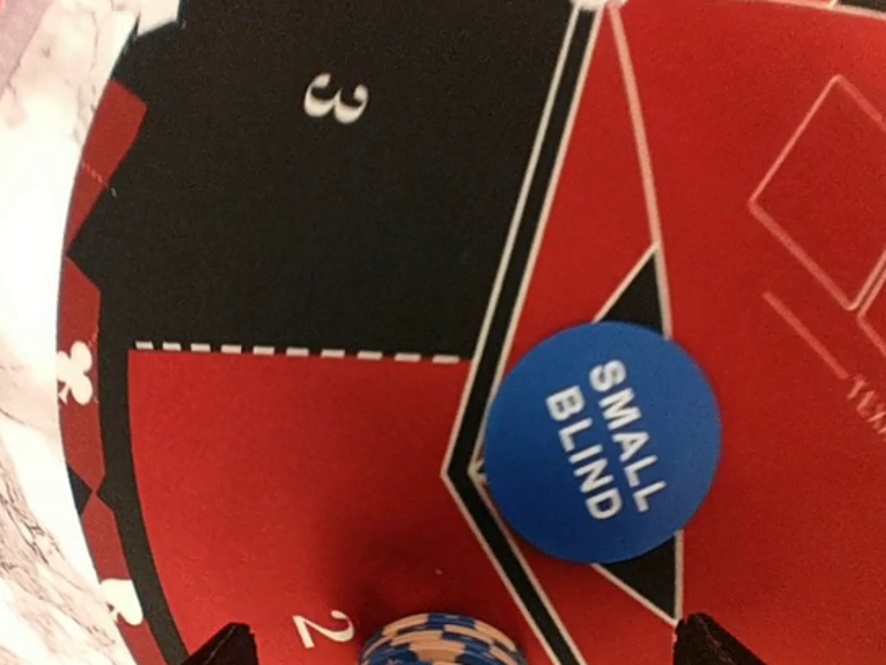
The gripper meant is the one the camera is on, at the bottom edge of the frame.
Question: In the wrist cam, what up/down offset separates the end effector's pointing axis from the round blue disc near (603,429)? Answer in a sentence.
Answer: I'd say 3.1 cm up.

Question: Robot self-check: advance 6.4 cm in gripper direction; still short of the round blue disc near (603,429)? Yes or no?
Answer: No.

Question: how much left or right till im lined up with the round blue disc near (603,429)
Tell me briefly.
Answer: Close to 2.6 cm right.

